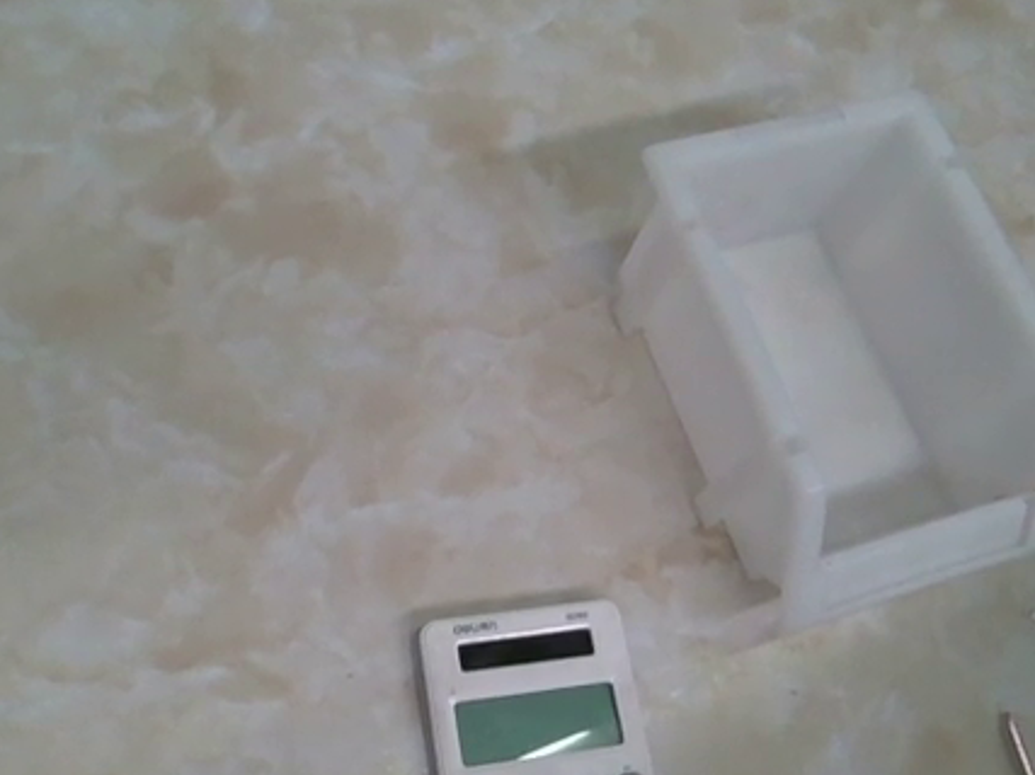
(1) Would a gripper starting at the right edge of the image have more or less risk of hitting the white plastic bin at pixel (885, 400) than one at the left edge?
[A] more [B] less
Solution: A
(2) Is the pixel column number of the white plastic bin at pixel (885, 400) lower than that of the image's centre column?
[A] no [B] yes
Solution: A
